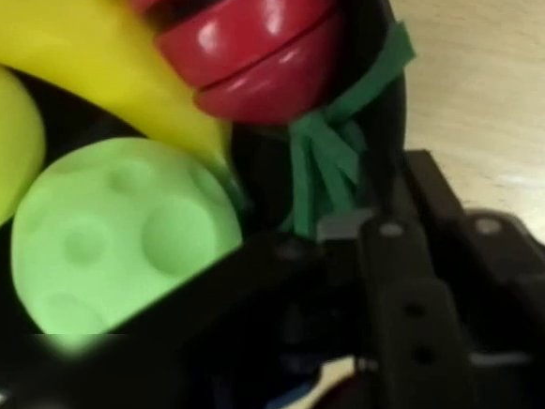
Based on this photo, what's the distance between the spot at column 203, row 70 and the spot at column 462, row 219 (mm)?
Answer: 78 mm
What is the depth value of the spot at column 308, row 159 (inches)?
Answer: 7.0 in
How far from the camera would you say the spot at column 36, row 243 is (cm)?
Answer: 18.1 cm
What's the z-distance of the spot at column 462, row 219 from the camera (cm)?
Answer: 12.9 cm
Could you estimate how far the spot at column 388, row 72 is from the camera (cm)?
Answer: 16.7 cm
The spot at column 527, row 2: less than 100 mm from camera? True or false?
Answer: false
